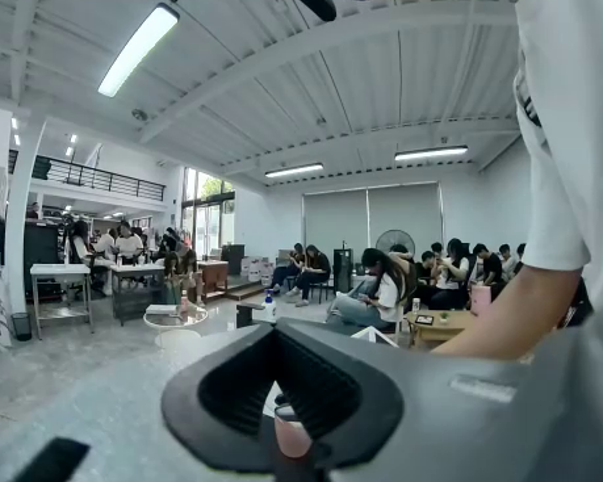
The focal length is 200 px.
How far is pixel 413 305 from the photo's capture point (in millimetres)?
1907

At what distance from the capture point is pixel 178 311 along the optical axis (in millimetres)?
1637

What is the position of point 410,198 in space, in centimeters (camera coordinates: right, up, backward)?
(258.9, 95.3, -445.4)

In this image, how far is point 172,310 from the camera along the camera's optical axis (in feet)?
5.30

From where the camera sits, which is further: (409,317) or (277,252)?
(277,252)

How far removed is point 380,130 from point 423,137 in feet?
2.68

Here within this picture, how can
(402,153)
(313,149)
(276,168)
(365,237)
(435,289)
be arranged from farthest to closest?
(365,237) > (276,168) > (313,149) > (402,153) > (435,289)

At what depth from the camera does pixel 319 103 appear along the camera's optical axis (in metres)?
2.18

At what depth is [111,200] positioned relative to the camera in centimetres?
407.7

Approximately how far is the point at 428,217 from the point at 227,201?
488.8cm

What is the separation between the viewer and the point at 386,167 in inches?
171.23

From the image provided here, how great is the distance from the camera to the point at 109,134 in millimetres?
1768

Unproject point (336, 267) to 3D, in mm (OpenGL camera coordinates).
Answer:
(815, -600, -4562)

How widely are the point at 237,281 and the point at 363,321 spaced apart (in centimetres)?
327.8

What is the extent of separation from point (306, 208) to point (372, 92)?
10.790ft

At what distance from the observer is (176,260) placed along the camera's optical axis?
9.115 ft

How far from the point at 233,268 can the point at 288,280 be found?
1513mm

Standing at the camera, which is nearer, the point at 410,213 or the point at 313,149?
the point at 313,149

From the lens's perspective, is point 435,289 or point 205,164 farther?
point 205,164

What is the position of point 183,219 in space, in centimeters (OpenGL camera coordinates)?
(-319.7, 55.8, -475.5)

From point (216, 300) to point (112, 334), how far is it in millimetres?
1985

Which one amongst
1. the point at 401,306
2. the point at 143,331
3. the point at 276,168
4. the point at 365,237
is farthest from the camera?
the point at 365,237

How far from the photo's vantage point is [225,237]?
15.773 feet
